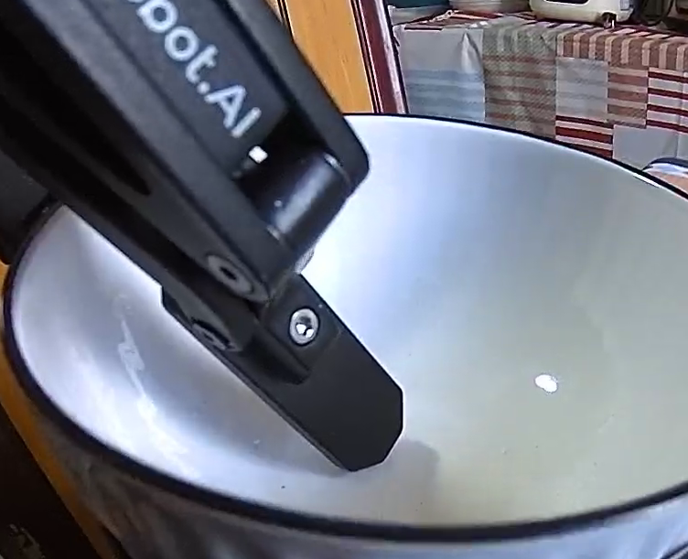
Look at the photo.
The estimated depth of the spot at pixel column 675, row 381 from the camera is 104 mm.
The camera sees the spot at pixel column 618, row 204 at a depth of 126 mm.
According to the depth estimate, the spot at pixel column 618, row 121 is 1231 mm from the camera.
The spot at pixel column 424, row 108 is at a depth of 1523 mm.
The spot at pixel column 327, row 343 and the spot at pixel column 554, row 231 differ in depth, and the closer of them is the spot at pixel column 327, row 343.
